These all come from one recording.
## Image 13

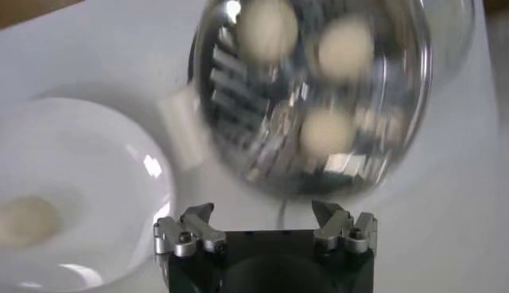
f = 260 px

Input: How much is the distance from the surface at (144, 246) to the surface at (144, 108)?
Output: ~24.1 centimeters.
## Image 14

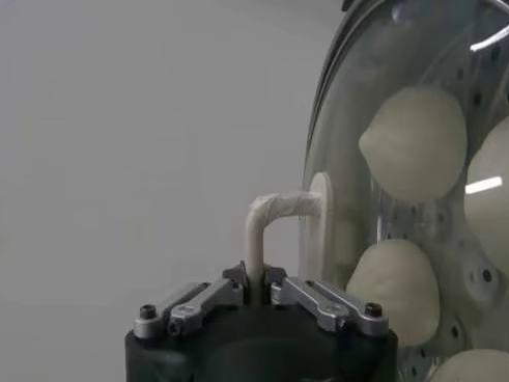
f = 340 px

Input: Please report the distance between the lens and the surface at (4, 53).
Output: ~58.8 centimeters.
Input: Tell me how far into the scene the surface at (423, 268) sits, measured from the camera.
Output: ~26.9 centimeters.
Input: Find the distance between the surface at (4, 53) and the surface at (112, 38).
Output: ~19.2 centimeters.
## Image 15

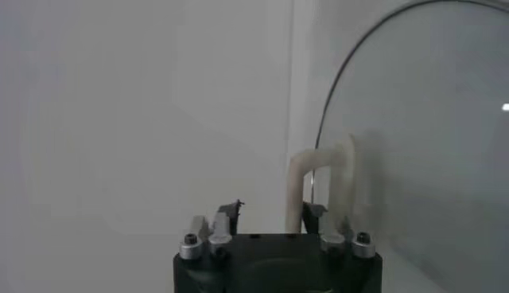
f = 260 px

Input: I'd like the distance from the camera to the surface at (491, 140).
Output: ~13.6 centimeters.
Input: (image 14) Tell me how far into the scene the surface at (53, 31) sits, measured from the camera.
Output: ~61.2 centimeters.
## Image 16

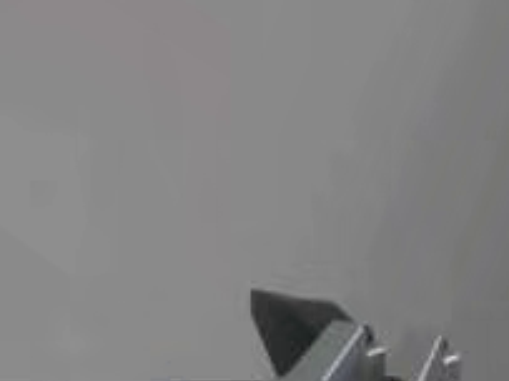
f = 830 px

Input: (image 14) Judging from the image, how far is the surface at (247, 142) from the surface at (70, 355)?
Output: ~44.2 centimeters.
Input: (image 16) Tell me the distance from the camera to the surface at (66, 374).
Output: ~50.4 centimeters.
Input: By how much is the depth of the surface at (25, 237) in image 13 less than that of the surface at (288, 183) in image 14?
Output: 18.7 centimeters.
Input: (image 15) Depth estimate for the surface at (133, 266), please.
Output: ~41.0 centimeters.
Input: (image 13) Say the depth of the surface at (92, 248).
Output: ~43.0 centimeters.
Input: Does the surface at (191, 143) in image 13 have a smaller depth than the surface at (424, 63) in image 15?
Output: No.
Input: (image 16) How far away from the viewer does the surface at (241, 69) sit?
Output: ~52.4 centimeters.
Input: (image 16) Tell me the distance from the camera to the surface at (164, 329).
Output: ~52.2 centimeters.
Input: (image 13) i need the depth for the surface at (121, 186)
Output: ~44.6 centimeters.
